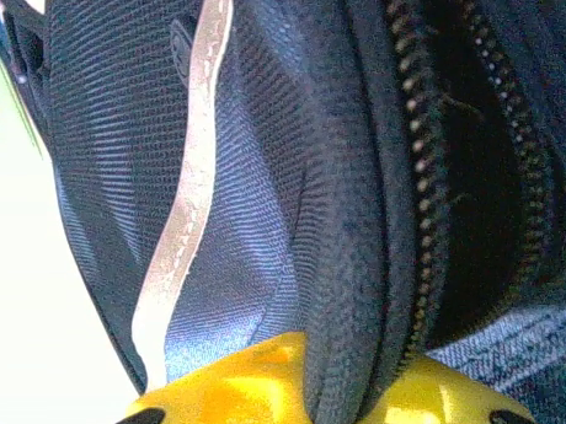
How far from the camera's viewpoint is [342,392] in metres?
0.069

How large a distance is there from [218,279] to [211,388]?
0.079 m

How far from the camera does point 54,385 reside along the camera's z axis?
75.1 cm

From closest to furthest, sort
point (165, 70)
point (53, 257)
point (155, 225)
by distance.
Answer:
point (165, 70) < point (155, 225) < point (53, 257)

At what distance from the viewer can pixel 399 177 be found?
0.061m

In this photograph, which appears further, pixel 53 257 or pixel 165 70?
pixel 53 257

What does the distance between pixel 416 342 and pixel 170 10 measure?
103 mm

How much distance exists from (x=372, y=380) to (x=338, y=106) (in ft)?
0.123

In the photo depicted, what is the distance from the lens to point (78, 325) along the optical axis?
0.674 m

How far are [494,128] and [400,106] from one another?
0.063 feet

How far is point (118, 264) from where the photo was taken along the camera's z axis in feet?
0.713

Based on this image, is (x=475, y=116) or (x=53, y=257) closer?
(x=475, y=116)

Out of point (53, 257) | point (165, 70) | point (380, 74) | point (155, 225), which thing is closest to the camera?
point (380, 74)

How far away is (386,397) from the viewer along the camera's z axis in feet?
0.232

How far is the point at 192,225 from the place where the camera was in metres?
0.151

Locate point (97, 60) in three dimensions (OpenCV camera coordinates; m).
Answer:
(-0.063, -0.052, 0.166)

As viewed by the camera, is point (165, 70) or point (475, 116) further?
point (165, 70)

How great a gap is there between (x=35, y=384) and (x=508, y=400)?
0.809m

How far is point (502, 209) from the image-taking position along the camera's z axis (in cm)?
7.3

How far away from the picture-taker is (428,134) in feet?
0.199

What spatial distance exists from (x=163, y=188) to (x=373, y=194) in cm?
11.1

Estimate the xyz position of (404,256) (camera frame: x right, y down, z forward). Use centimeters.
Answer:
(1.6, 0.6, 6.2)

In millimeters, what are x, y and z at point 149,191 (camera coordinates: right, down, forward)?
(-45, -7, 167)
